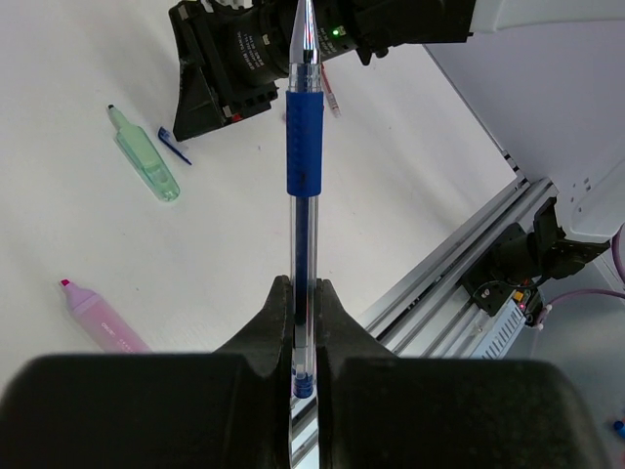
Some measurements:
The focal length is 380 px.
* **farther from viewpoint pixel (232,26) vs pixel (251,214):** pixel (251,214)
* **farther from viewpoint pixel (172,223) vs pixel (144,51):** pixel (144,51)
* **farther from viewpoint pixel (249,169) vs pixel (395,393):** pixel (249,169)
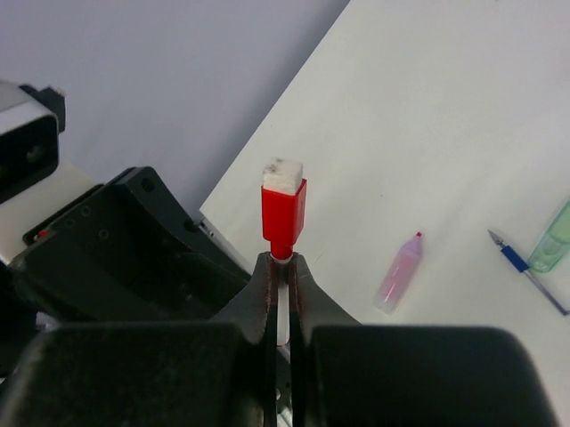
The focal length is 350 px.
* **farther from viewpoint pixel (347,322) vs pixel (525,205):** pixel (525,205)
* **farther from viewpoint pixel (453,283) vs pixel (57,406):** pixel (453,283)
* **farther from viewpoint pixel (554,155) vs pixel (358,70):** pixel (358,70)
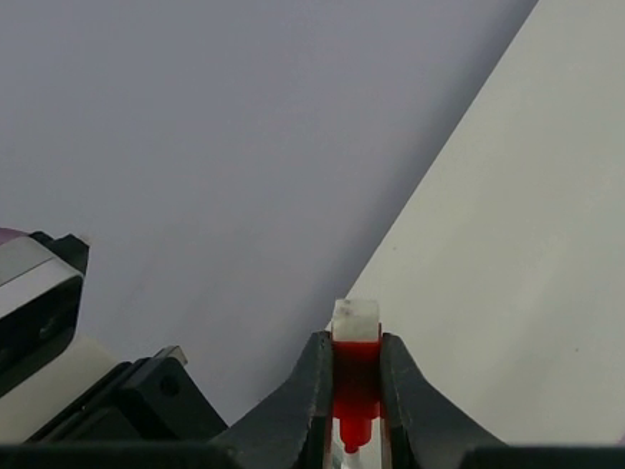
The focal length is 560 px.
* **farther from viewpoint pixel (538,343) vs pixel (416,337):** pixel (416,337)
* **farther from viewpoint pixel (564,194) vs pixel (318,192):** pixel (318,192)
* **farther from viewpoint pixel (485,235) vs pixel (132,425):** pixel (485,235)
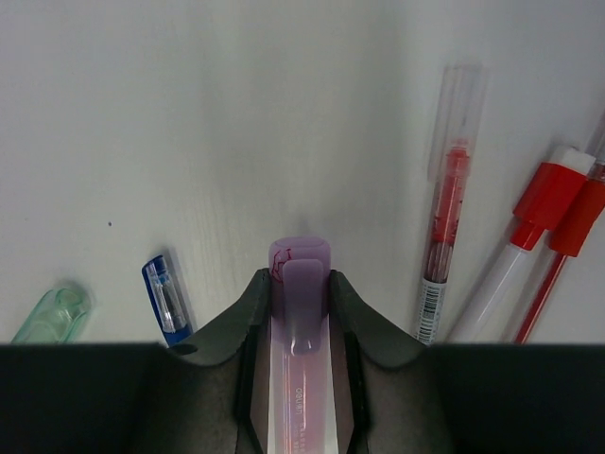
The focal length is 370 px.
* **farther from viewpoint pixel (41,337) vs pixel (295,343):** pixel (41,337)
